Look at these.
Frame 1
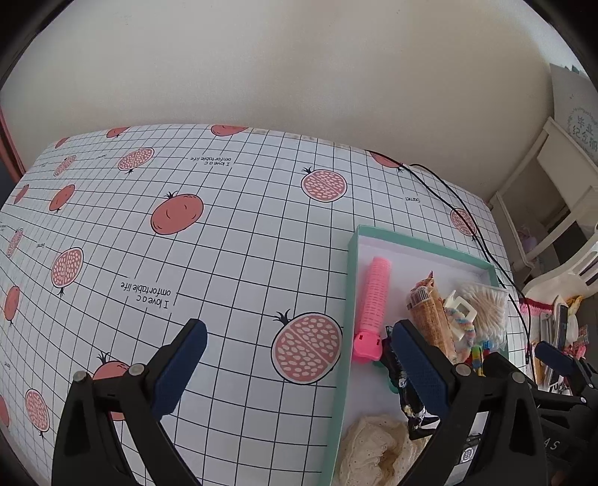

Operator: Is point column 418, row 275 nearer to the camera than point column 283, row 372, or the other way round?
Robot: point column 283, row 372
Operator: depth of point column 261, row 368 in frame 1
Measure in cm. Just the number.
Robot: 18.4
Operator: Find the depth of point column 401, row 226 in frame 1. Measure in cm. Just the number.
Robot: 29.9
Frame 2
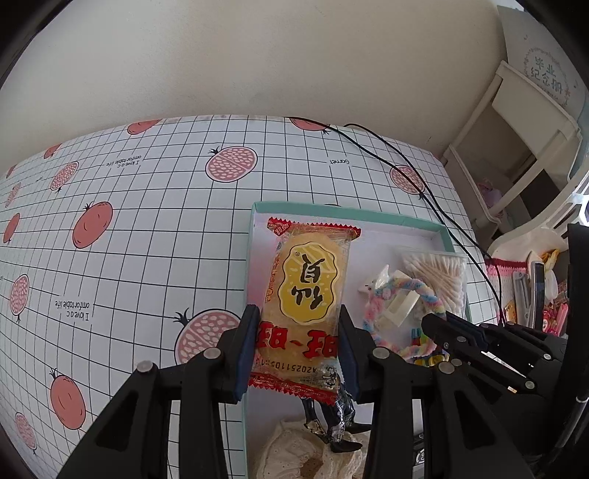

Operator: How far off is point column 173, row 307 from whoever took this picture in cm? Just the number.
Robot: 18.1
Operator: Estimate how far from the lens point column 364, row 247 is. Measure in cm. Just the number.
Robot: 24.4
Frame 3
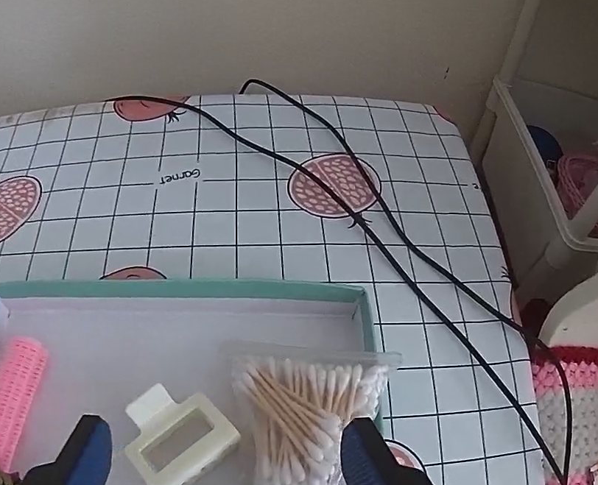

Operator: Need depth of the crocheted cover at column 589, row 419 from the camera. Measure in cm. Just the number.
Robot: 25.4
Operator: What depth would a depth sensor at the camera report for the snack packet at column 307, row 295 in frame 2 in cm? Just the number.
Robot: 10.5
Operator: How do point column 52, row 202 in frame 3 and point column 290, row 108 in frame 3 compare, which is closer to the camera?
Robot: point column 52, row 202 in frame 3
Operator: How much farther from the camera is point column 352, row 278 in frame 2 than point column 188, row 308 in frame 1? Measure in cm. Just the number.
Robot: 3.0
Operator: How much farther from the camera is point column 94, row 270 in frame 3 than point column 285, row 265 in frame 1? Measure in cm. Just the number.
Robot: 5.1
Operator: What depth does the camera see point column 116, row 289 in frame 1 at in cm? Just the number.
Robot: 18.9
